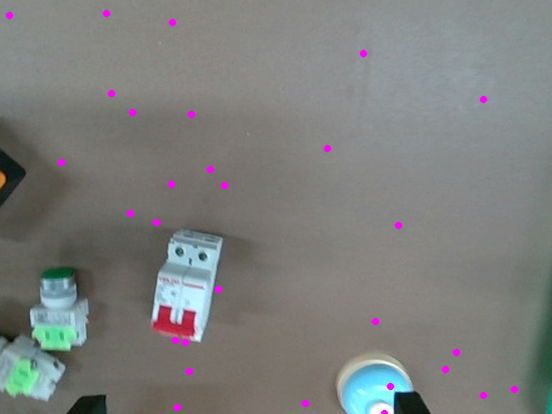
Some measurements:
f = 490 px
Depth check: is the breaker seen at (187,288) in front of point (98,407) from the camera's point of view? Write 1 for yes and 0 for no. 0
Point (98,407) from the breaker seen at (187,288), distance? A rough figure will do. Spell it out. Twenty-one centimetres.
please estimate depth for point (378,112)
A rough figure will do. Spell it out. Thirty-eight centimetres.
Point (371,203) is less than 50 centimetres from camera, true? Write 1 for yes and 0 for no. 1
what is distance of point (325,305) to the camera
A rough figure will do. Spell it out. Forty-two centimetres.
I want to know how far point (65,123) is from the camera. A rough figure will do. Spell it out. Thirty-nine centimetres.
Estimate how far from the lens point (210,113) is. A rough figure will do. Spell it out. Thirty-eight centimetres.
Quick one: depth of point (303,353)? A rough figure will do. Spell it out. Forty-three centimetres.
